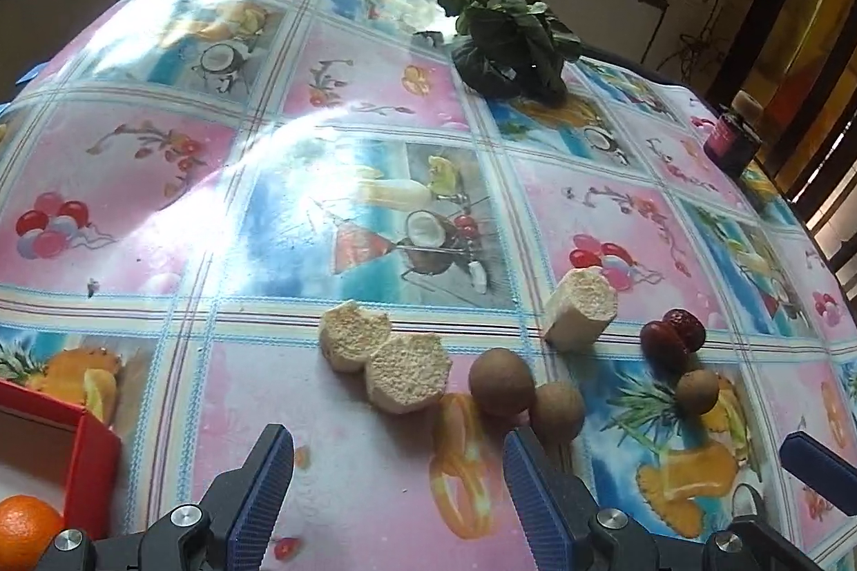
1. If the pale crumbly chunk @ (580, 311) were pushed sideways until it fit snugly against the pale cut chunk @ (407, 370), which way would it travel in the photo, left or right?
left
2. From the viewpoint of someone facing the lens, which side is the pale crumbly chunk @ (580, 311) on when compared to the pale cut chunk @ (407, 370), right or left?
left
